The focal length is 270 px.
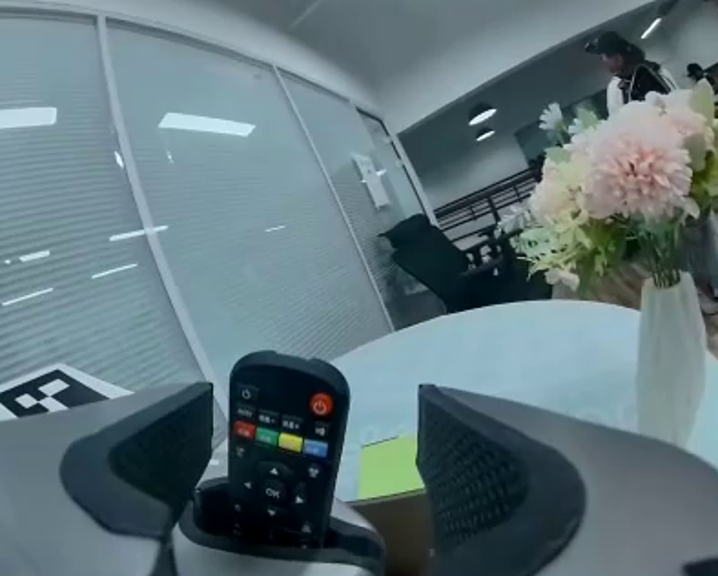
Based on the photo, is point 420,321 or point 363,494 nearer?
point 363,494

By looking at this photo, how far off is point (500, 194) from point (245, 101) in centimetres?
364.2

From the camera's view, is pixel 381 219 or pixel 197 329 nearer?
pixel 197 329

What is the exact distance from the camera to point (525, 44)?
2.226 m

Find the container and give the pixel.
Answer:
(268,558)

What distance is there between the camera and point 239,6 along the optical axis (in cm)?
125.1

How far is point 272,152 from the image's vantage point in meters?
1.182

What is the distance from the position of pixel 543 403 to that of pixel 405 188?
2.821m

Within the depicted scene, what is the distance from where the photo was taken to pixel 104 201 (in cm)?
53.1

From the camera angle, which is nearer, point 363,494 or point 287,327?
point 363,494

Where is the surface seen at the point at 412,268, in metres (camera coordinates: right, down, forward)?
(0.330, -0.113, 1.697)

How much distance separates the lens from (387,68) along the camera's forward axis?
2.878m

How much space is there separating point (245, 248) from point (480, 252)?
1622 mm

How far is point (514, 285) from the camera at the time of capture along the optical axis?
1.767 m

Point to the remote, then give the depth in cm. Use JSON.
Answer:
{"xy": [285, 449], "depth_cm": 9.2}

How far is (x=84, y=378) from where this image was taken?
110 mm

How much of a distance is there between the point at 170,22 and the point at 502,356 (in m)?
1.844

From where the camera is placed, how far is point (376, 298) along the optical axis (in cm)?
164.9

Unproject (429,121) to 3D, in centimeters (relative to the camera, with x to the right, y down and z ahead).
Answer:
(98.5, -212.8, 321.8)
